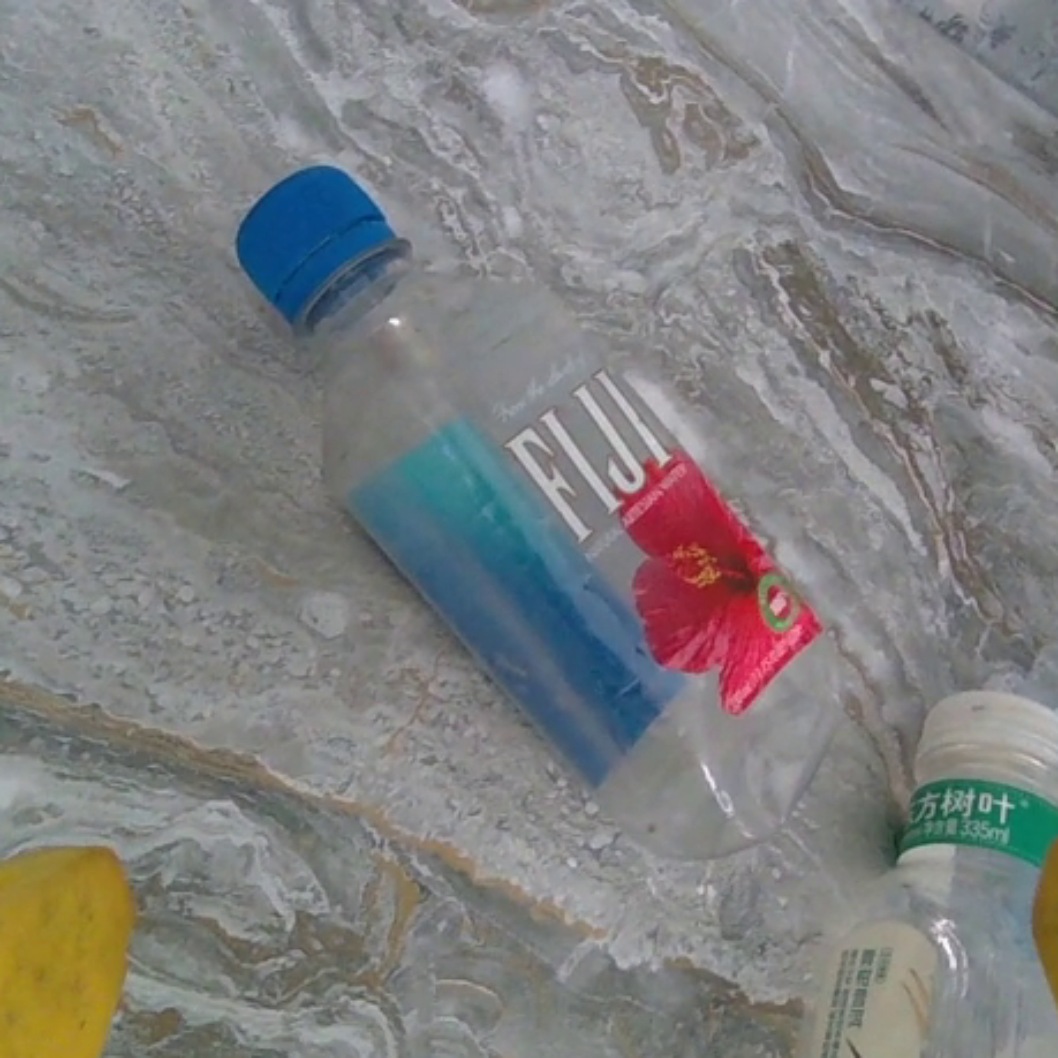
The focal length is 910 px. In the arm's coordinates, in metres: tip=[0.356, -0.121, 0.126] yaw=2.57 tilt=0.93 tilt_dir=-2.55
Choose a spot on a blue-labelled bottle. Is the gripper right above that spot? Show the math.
Blue-labelled bottle: pixel (515, 473)
Where the gripper would land: (327, 904)
Error right in the image ≈ 0.015 m
Error up in the image ≈ 0.075 m
Image right, in the arm's axes = (cos(yaw), sin(yaw)) = (cos(2.57), sin(2.57)) = (-0.841, 0.541)
Image up, in the arm's axes = (-sin(yaw), cos(yaw)) = (-0.541, -0.841)
Move = error right * image right + error up * image up = 0.015 * (-0.841, 0.541) + 0.075 * (-0.541, -0.841) = (-0.053, -0.055) m
Target = tip + move = (0.356, -0.121) + (-0.053, -0.055) = (0.303, -0.176) m
Distance to move = sqrt((-0.053)^2 + (-0.055)^2) = 0.076 m
Lined up (within 0.02 m)? 0.076 >= 0.02, so no
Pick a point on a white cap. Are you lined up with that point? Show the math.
White cap: pixel (976, 720)
Where the gripper would land: (327, 904)
Error right in the image ≈ 0.161 m
Error up in the image ≈ 0.045 m
Image right, in the arm's axes = (cos(yaw), sin(yaw)) = (cos(2.57), sin(2.57)) = (-0.841, 0.541)
Image up, in the arm's axes = (-sin(yaw), cos(yaw)) = (-0.541, -0.841)
Move = error right * image right + error up * image up = 0.161 * (-0.841, 0.541) + 0.045 * (-0.541, -0.841) = (-0.160, 0.049) m
Target = tip + move = (0.356, -0.121) + (-0.160, 0.049) = (0.196, -0.072) m
Distance to move = sqrt((-0.160)^2 + 0.049^2) = 0.167 m
Lined up (within 0.02 m)? 0.167 >= 0.02, so no
